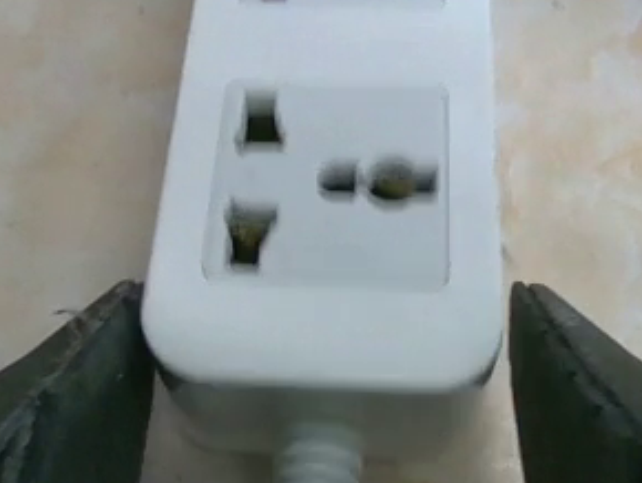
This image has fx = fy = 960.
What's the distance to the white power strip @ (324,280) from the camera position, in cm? 13.0
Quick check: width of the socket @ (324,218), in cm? 3.3
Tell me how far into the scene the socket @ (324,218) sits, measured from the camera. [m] 0.135
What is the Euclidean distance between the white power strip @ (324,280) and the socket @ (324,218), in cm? 0.9
